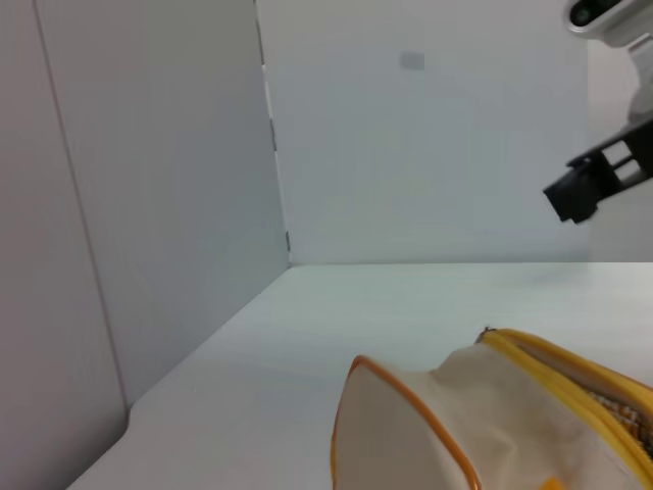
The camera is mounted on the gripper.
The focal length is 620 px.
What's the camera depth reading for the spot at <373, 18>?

Roughly 74.9 centimeters.

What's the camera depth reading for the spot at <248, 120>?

Roughly 75.9 centimeters.

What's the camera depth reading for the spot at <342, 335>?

Roughly 62.3 centimeters.

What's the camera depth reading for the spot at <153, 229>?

Roughly 57.2 centimeters.

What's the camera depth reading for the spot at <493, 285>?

Roughly 70.6 centimeters.

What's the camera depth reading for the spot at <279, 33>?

Roughly 78.5 centimeters.

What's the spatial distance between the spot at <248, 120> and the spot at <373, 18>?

Roughly 19.3 centimeters.

